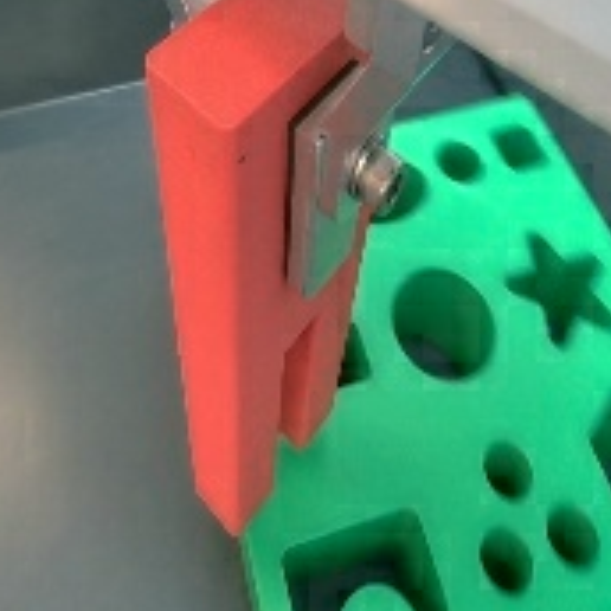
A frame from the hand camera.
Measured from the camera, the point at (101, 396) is thirty-one centimetres away.
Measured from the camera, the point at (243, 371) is fifteen centimetres away.
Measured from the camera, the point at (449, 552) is twenty-four centimetres away.
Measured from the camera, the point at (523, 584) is twenty-four centimetres away.
